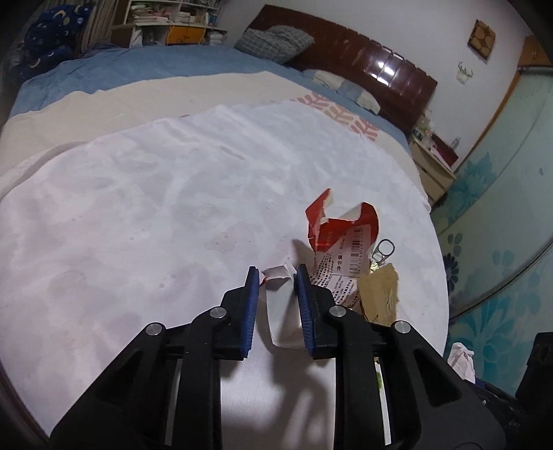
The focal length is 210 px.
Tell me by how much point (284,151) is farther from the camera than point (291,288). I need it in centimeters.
Roughly 20.5 cm farther from the camera.

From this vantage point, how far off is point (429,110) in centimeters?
Close to 118.6 cm.

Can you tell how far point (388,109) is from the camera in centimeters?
128.1 cm or so.

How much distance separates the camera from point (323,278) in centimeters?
About 14.7 cm.

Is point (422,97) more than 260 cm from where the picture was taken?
no

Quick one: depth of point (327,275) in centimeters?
Looks like 14.7 cm.

